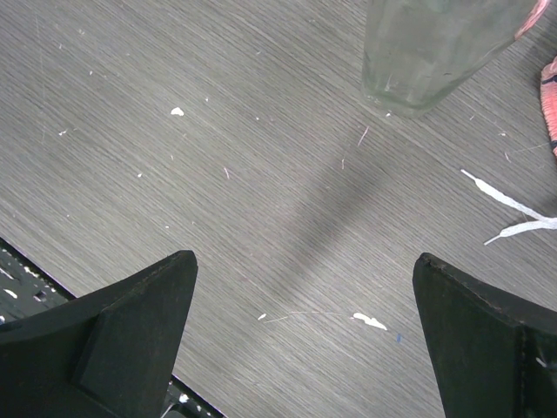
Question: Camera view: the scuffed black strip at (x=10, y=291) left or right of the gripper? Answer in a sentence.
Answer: In the photo, the scuffed black strip at (x=10, y=291) is found to the left of the gripper.

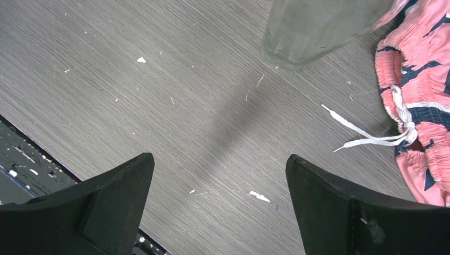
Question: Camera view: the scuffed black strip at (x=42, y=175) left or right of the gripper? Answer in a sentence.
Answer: In the photo, the scuffed black strip at (x=42, y=175) is found to the left of the gripper.

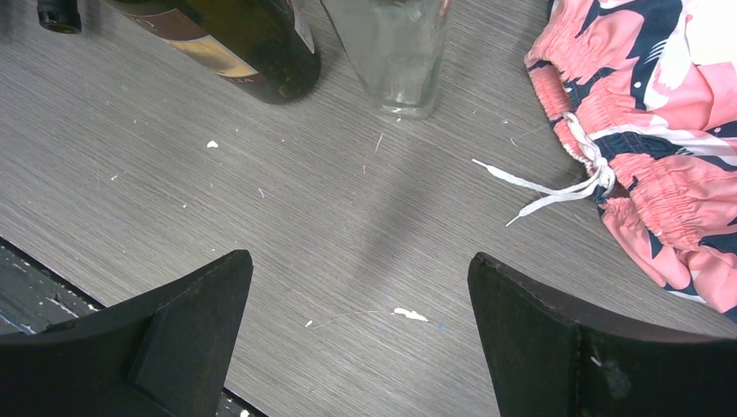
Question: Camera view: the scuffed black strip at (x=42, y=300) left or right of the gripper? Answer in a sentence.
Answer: In the photo, the scuffed black strip at (x=42, y=300) is found to the left of the gripper.

